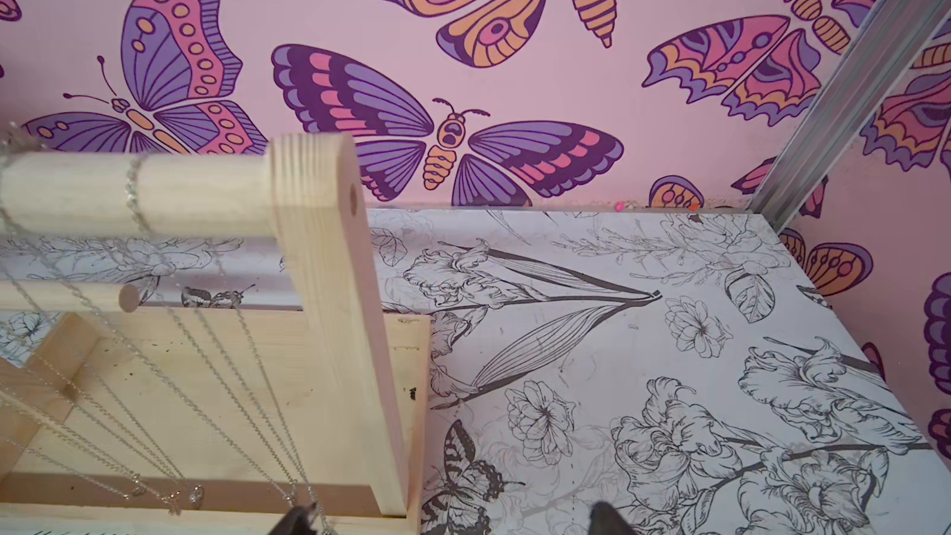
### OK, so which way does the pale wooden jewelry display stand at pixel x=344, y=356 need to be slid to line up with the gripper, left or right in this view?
Right.

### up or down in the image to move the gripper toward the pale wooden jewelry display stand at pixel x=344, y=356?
Up.

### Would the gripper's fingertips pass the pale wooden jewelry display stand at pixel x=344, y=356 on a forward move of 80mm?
Yes.

